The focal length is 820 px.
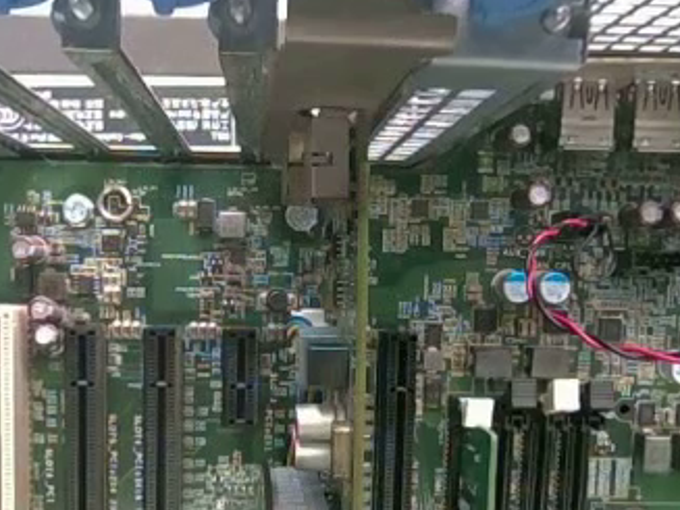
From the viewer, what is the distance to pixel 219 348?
214 mm

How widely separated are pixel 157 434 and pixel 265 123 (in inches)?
3.74

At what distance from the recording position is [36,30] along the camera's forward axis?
108mm

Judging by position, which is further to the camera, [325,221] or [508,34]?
[325,221]

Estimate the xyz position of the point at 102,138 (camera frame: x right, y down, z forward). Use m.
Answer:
(-0.056, -0.027, 0.191)

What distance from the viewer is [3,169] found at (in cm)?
21.0

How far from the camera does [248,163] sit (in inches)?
8.50

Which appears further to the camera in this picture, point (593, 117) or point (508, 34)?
point (593, 117)

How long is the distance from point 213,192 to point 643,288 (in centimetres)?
11.7

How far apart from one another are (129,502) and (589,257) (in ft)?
0.453

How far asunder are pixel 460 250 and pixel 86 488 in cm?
11.8

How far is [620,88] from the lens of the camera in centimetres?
20.8

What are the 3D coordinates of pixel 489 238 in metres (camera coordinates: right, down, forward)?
(0.039, -0.004, 0.221)

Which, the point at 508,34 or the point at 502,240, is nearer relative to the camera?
the point at 508,34

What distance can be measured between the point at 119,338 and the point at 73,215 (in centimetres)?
3.4

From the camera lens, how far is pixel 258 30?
0.356ft

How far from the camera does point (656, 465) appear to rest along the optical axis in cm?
22.0

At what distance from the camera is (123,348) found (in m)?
0.212

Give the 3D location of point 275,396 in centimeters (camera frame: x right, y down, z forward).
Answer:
(-1.7, 3.8, 21.5)

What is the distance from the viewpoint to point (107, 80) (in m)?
0.124

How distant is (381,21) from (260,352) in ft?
0.404
